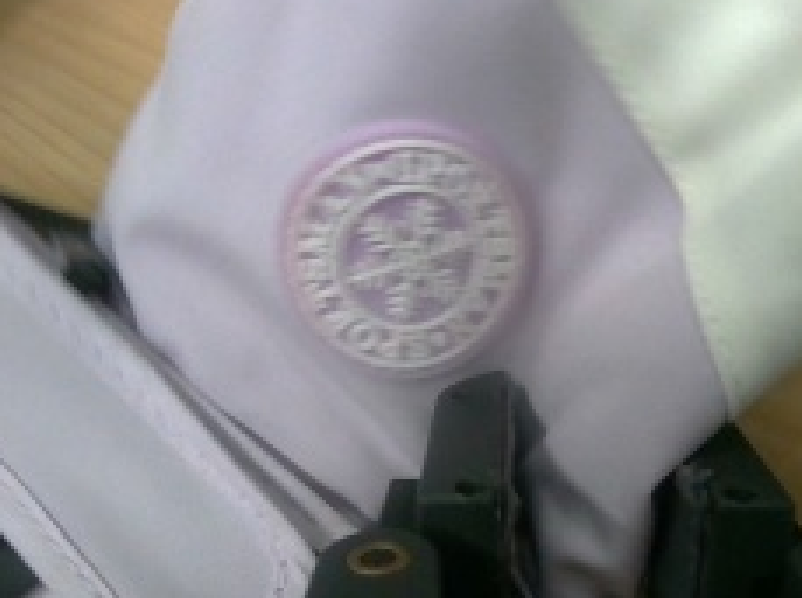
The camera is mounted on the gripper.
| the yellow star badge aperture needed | no yellow star badge in this image |
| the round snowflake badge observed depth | 8 centimetres |
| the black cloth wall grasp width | not in frame |
